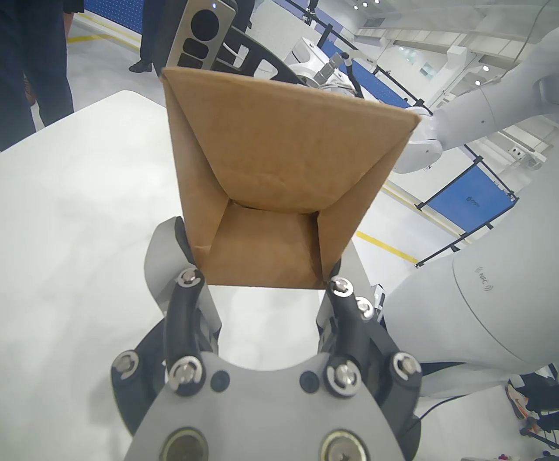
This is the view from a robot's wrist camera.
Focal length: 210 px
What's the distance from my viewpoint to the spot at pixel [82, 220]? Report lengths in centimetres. 28.7 centimetres.
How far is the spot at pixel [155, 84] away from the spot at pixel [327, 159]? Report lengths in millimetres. 2545 millimetres.
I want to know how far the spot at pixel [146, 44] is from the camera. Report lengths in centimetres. 169.0 centimetres.
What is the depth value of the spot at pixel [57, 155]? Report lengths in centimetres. 32.5 centimetres.
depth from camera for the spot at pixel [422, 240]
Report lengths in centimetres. 266.2 centimetres.
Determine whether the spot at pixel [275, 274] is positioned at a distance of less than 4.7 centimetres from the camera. No.
